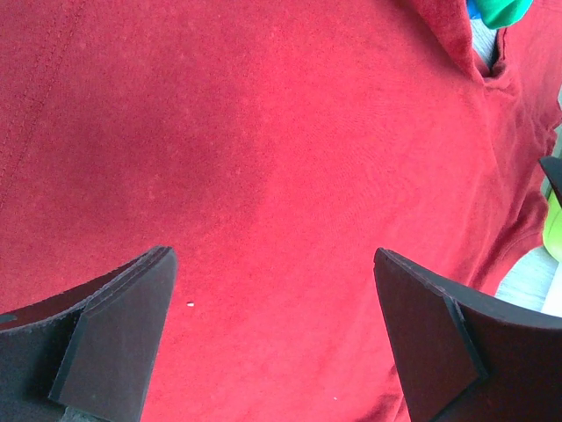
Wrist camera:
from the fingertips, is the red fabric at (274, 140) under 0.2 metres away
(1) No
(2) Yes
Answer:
(2) Yes
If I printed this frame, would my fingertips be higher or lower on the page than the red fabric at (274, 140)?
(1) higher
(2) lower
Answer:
(2) lower
